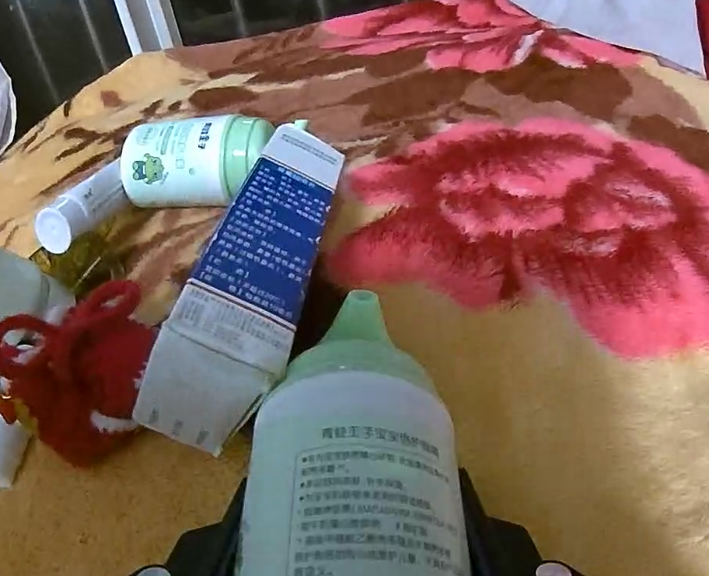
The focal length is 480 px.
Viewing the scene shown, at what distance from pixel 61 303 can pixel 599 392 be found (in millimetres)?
220

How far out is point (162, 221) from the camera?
241 millimetres

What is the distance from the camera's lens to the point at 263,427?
9.7 centimetres

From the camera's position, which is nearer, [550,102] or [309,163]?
[309,163]

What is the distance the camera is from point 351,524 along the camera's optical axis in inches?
2.81

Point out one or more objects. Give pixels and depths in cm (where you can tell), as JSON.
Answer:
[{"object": "blanket", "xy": [622, 421], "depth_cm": 12.6}, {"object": "pale green bottle", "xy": [351, 514], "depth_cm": 7.3}, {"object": "knitted toy", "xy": [78, 375], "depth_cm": 13.8}, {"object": "carton", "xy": [246, 290]}]

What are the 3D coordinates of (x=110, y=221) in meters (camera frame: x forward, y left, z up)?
(0.226, 0.126, 0.039)

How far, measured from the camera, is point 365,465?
8.1 centimetres

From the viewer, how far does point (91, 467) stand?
0.143 m

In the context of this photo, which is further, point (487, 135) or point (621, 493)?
point (487, 135)

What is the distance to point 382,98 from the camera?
321 mm

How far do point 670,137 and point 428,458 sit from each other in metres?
0.275

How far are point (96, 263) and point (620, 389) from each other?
225 mm

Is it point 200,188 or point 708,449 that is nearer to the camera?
point 708,449

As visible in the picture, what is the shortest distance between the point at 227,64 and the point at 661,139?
0.406 metres

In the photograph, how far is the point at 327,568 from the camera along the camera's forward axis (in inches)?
2.58

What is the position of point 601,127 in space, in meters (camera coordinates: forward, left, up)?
(0.254, -0.148, 0.104)

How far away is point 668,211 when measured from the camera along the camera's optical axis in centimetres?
19.2
